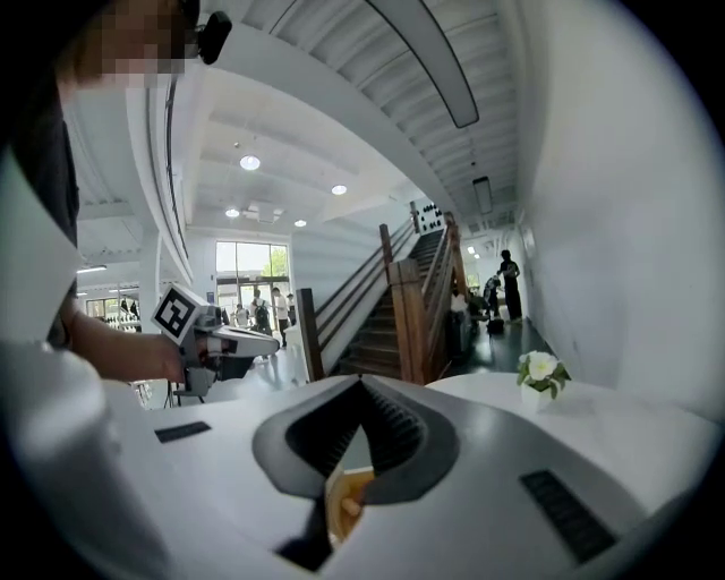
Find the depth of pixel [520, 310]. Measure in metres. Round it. Roughly 3.17 m
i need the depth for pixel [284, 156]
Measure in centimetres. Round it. Roughly 352 cm
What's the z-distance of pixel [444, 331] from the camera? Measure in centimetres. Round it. Roughly 197 cm
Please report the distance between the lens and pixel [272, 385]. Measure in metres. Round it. Roughly 2.03 m
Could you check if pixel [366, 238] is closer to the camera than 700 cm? Yes
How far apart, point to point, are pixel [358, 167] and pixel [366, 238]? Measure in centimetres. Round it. Roughly 287 cm
